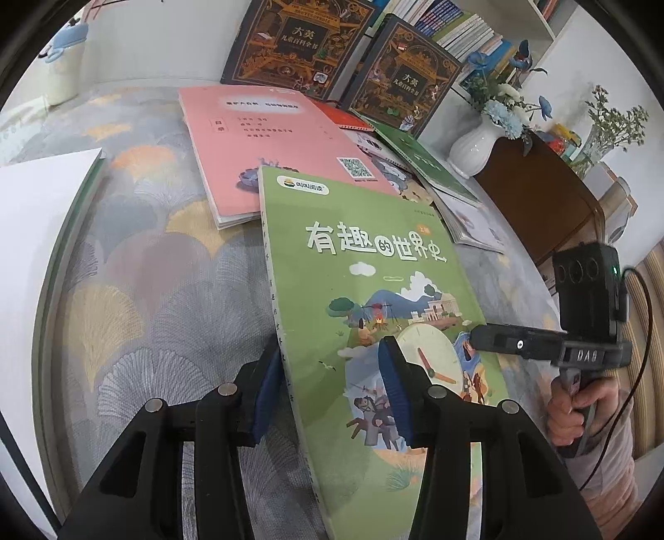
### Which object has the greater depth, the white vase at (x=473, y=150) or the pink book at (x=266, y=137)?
white vase

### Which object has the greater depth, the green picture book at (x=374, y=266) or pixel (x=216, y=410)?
green picture book at (x=374, y=266)

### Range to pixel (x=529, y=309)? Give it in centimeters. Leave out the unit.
28.5

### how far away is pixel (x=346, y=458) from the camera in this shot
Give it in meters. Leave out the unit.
0.092

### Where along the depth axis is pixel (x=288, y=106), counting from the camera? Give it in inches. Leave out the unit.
9.3

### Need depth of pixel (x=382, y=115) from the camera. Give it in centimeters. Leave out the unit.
43.0

